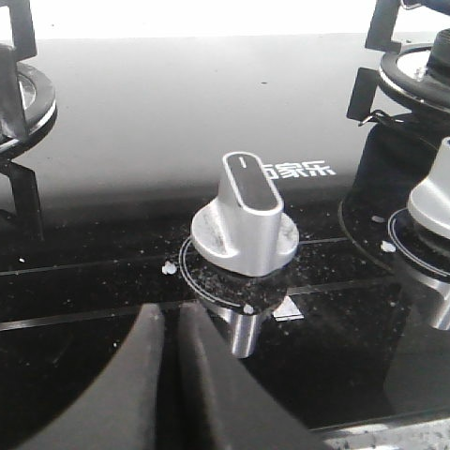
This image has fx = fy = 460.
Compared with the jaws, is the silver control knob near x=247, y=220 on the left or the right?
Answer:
Easy: right.
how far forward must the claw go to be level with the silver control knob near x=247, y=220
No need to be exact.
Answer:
Approximately 0.05 metres.
